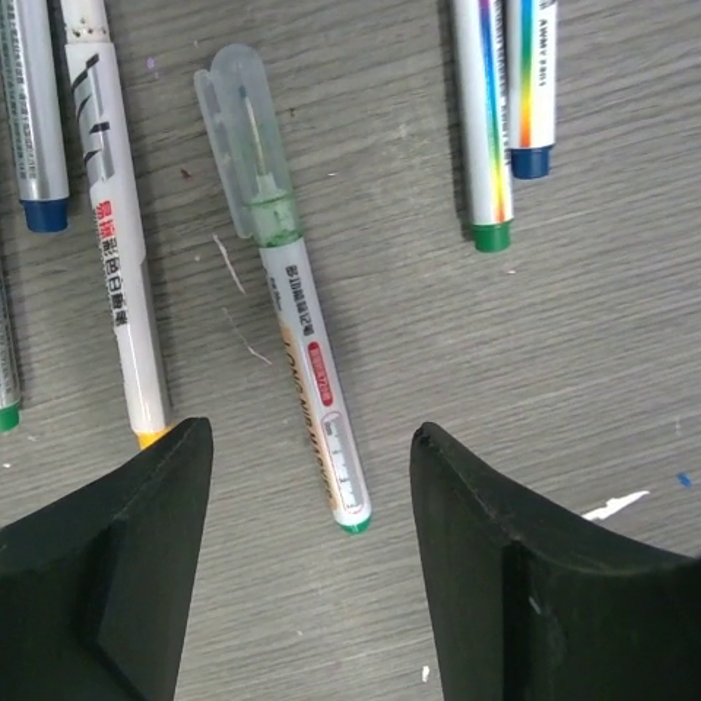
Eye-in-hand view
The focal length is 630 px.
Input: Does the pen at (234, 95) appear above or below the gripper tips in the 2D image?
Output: The pen at (234, 95) appears above the gripper tips in the 2D image.
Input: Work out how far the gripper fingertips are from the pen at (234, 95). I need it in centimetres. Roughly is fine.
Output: I estimate 8 centimetres.
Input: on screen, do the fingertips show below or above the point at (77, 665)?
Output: The fingertips appear above the point at (77, 665) in the shot.
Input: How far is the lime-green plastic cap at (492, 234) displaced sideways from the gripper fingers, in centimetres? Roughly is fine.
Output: 5 centimetres right, approximately.
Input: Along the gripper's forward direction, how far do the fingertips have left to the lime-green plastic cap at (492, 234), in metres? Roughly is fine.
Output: That'd be 0.04 metres.
